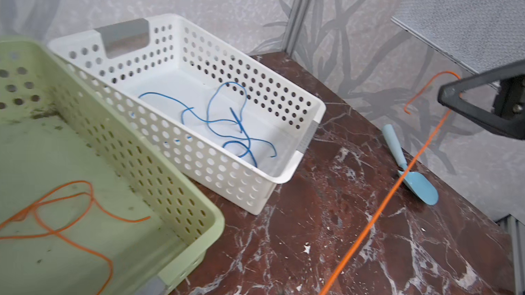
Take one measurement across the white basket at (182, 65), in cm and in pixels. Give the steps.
Physical size ≈ 29.9 cm
Edges: (80, 32), (298, 164)
Size in the image = √((298 - 80)² + (164 - 32)²) = 255 px
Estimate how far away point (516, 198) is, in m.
0.552
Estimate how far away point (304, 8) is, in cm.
64.5
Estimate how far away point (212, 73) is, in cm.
42.7
